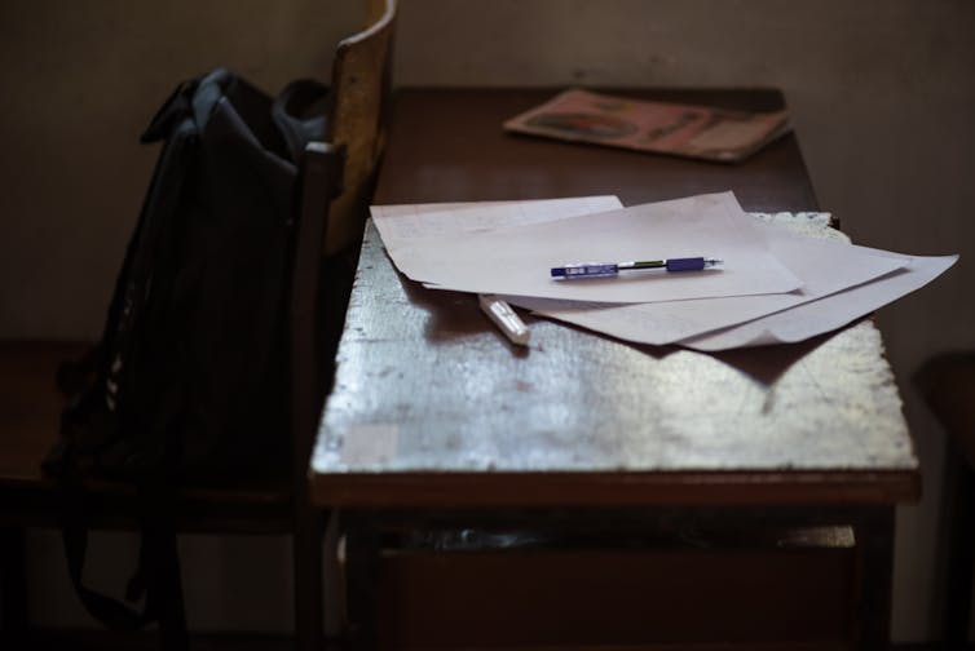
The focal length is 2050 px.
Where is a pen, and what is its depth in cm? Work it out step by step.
Position in the image: (631, 266)
Endpoints: (552, 273), (720, 261)
Apparent span = sqrt((720 - 552)^2 + (273 - 261)^2) = 168 px
Actual span: about 14.4 cm
Depth = focal length * actual span / apparent span = 2050 * 14.4 / 168 = 175.7 cm
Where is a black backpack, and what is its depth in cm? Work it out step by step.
Position in the image: (193, 322)
Endpoints: (111, 624), (255, 89)
Apparent span = sqrt((255 - 111)^2 + (624 - 89)^2) = 554 px
Actual span: about 54.9 cm
Depth = focal length * actual span / apparent span = 2050 * 54.9 / 554 = 203.1 cm
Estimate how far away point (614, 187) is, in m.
1.995
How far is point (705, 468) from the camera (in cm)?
147.0
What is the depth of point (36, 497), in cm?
215.0
